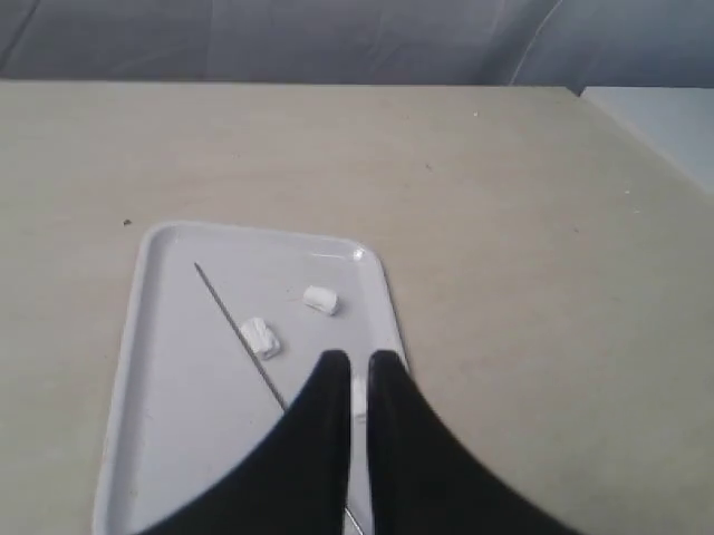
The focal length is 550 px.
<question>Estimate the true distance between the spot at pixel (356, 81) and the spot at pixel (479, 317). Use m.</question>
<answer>Looks like 0.493 m.</answer>
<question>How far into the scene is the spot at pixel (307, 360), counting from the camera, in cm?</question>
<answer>It's roughly 39.2 cm from the lens.</answer>
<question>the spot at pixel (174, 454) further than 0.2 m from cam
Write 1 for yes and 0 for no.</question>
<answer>1</answer>
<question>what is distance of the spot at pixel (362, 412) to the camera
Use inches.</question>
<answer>4.3 in, roughly.</answer>
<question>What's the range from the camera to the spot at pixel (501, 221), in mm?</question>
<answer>Roughly 609 mm from the viewpoint.</answer>
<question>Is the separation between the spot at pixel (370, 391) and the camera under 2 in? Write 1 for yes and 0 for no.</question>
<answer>0</answer>
